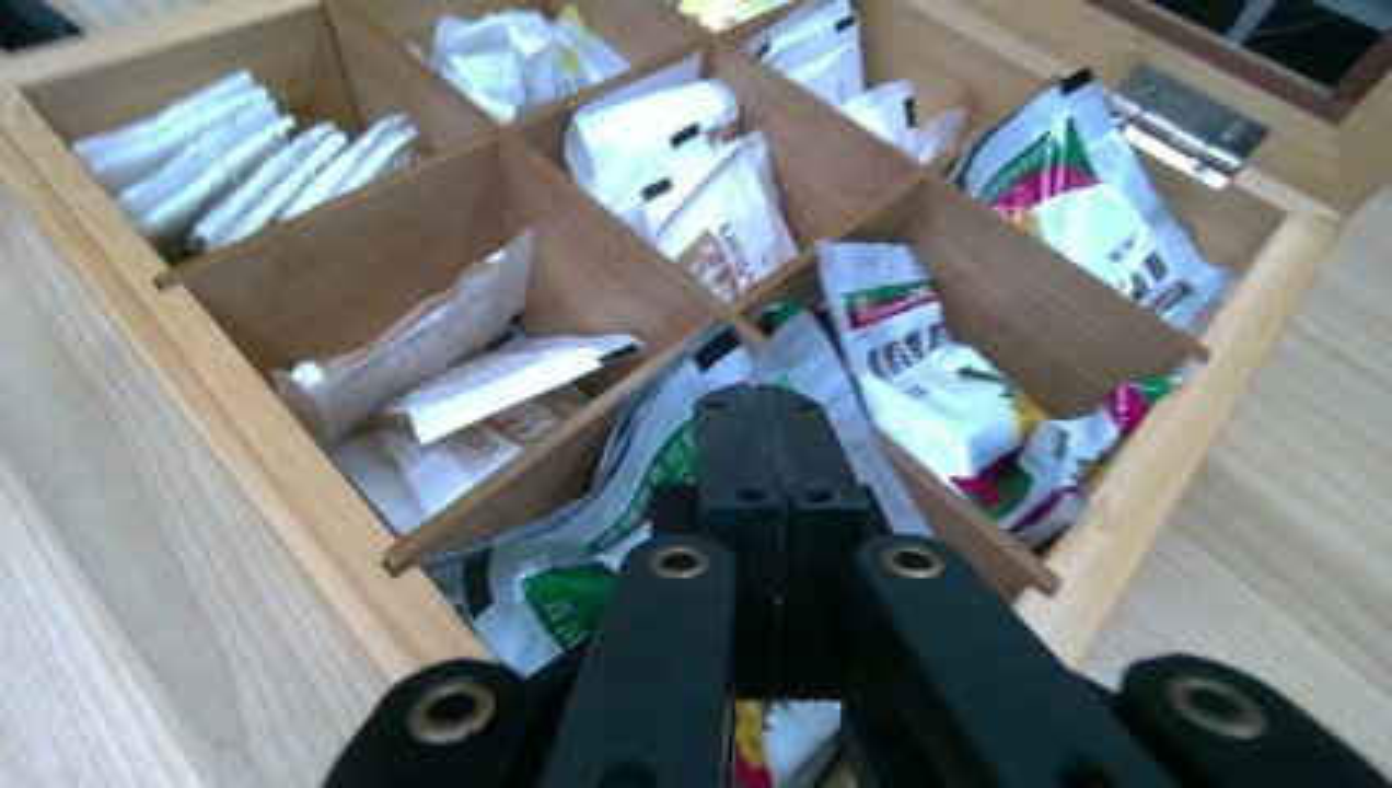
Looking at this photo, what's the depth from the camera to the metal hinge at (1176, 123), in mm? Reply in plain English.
The camera sees the metal hinge at (1176, 123) at a depth of 194 mm.
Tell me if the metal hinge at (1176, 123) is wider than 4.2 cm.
no
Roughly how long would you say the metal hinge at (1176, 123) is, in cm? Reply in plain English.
The length of the metal hinge at (1176, 123) is about 3.7 cm.
